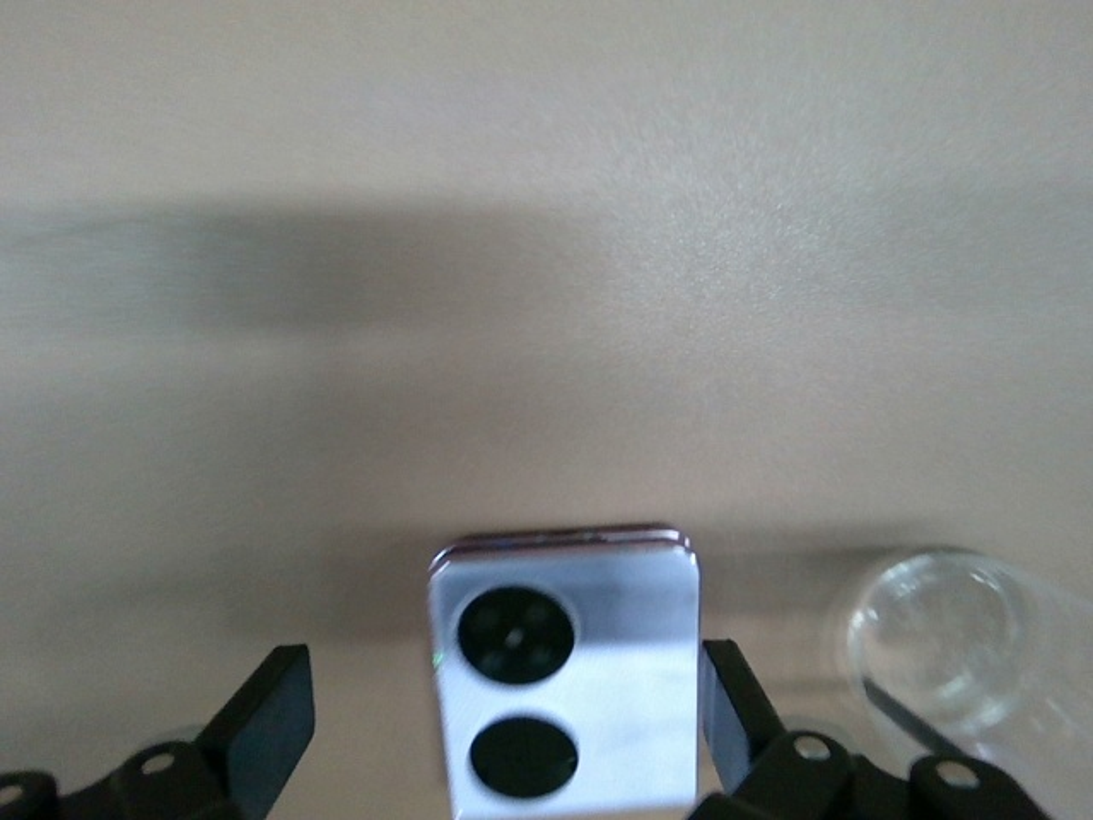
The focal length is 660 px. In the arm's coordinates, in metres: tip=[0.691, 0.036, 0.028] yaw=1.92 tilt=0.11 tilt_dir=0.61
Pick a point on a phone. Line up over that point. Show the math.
Phone: at (567, 627)
Going straight down, the gripper lands at: (508, 613)
Error right in the picture ~ 0.016 m
Error up in the picture ~ -0.005 m
Picture right, in the arm's axes = (cos(yaw), sin(yaw)) = (cos(1.92), sin(1.92)) = (-0.342, 0.940)
Picture up, in the arm's axes = (-sin(yaw), cos(yaw)) = (-0.940, -0.342)
Move = error right * picture right + error up * picture up = 0.016 * (-0.342, 0.940) + (-0.005) * (-0.940, -0.342) = (-0.001, 0.017) m
Target = tip + move = (0.691, 0.036) + (-0.001, 0.017) = (0.690, 0.053) m
Length of the move = sqrt((-0.001)**2 + 0.017**2) = 0.017 m
Already lined up (within 0.02 m)? 0.017 < 0.02, so yes
